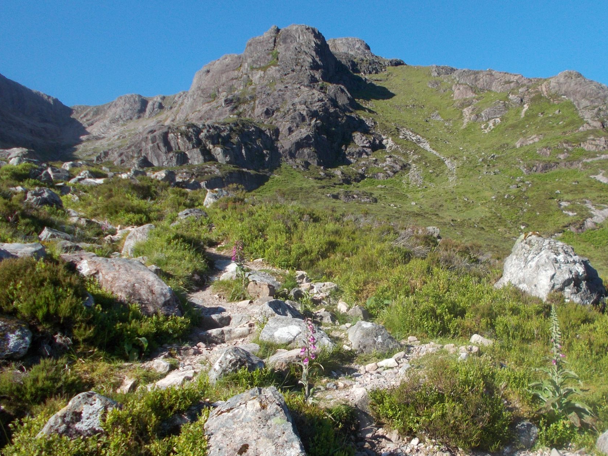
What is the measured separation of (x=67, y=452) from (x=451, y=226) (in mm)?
42806

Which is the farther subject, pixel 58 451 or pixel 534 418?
pixel 534 418

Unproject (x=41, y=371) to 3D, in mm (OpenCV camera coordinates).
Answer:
(-2358, 1294, 3436)

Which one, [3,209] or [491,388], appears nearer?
[491,388]

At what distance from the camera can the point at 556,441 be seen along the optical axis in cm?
332

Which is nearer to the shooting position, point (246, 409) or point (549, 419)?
point (246, 409)

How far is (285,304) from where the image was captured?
5.91 meters

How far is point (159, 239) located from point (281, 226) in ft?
10.5

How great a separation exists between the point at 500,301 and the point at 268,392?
538 cm

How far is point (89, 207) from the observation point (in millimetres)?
11144

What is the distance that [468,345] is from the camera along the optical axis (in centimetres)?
501

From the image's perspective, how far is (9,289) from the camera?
414 cm

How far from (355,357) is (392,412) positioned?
4.20 ft

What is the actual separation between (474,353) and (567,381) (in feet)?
3.40

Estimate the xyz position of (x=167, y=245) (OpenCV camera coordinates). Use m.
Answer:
(-2.87, 0.36, 7.94)

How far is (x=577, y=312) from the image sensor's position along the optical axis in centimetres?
629

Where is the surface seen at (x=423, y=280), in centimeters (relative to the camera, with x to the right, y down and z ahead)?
(240, 104, 731)

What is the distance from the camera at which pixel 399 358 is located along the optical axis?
4.62m

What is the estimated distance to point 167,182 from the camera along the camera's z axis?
16273 millimetres

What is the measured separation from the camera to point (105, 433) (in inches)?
106

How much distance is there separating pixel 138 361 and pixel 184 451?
189cm

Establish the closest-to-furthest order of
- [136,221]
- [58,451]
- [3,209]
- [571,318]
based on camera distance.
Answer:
[58,451]
[571,318]
[3,209]
[136,221]

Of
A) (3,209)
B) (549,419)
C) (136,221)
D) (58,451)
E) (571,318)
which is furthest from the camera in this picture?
(136,221)
